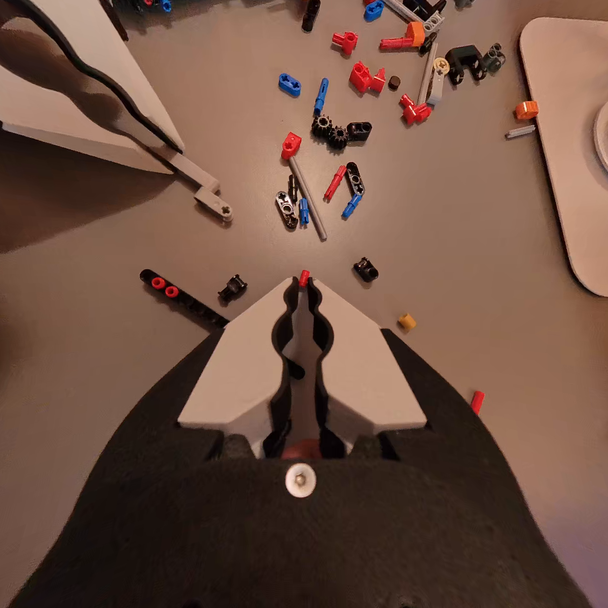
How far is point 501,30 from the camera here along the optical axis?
20.2cm

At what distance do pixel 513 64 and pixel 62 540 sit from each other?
345 mm

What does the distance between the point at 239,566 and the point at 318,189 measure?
0.561 ft

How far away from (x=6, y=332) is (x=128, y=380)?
6.4cm

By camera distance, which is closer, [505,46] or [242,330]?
[242,330]

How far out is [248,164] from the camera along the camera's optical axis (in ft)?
0.52

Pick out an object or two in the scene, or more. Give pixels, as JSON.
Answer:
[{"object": "small red pin", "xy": [304, 277]}]

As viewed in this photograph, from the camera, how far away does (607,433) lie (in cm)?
17.5

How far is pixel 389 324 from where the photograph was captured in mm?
162

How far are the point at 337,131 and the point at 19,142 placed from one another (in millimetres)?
180

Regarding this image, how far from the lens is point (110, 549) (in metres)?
0.04

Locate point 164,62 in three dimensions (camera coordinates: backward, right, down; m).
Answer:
(-0.158, -0.086, -0.150)

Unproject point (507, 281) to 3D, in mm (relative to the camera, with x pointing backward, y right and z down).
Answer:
(-178, 142, -16)

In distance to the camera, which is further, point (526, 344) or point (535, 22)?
point (535, 22)

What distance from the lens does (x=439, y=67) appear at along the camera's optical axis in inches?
7.23

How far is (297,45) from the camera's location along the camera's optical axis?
0.570 feet

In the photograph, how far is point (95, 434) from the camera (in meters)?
0.13

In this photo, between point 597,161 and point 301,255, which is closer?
point 301,255
